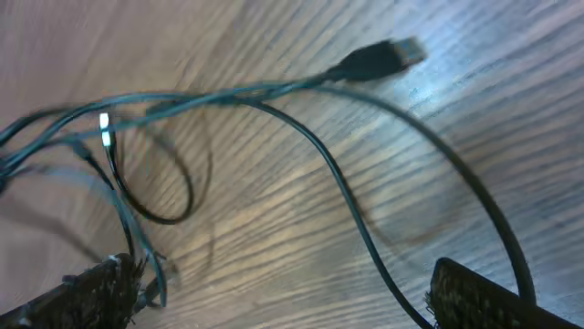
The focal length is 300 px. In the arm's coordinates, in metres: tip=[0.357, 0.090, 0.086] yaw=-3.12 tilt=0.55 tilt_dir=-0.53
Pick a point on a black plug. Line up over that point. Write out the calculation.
Black plug: at (378, 60)
Going straight down, the gripper lands at: (363, 200)
Gap right in the image: about 0.005 m
Gap up in the image: about 0.081 m
Image right, in the arm's axes = (cos(yaw), sin(yaw)) = (cos(-3.12), sin(-3.12)) = (-1.000, -0.022)
Image up, in the arm's axes = (-sin(yaw), cos(yaw)) = (0.022, -1.000)
Move = gap right * image right + gap up * image up = 0.005 * (-1.000, -0.022) + 0.081 * (0.022, -1.000) = (-0.003, -0.081) m
Target = tip + move = (0.357, 0.090) + (-0.003, -0.081) = (0.354, 0.009) m
Distance to move = sqrt((-0.003)^2 + (-0.081)^2) = 0.081 m
Lined up already (within 0.02 m)? 0.081 >= 0.02, so no
